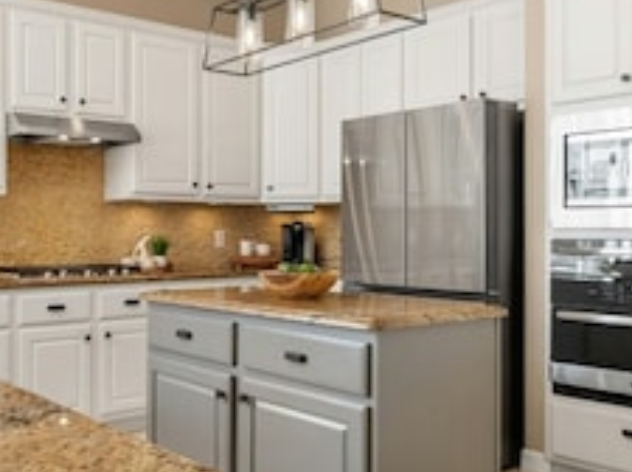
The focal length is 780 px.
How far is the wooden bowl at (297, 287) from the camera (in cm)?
277.5
